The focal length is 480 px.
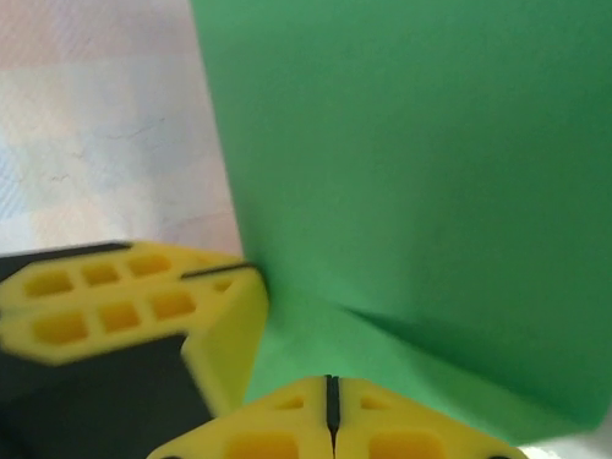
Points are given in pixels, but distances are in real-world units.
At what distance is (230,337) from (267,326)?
31 millimetres

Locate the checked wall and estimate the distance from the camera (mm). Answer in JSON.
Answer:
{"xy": [52, 87], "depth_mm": 214}

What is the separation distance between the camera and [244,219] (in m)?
0.139

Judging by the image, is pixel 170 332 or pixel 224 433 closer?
pixel 224 433

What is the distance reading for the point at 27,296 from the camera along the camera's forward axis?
114 mm

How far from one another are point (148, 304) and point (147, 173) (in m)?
0.072

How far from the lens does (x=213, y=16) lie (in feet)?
0.387

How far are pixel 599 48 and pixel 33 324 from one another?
11.5 centimetres

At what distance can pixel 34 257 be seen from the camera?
0.126m

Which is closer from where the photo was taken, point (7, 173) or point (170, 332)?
point (170, 332)

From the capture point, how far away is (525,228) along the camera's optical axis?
7.8 centimetres

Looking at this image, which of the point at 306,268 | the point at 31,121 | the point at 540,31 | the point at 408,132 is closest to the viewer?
the point at 540,31

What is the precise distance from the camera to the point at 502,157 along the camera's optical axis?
0.077 metres

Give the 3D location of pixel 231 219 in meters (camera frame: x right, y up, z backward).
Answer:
(-0.022, 0.003, -0.144)

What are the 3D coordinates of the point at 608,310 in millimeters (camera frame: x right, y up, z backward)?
(47, -13, -73)

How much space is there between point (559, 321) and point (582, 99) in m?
0.037

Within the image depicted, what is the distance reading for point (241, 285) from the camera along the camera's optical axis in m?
0.127

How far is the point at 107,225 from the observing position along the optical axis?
0.222m
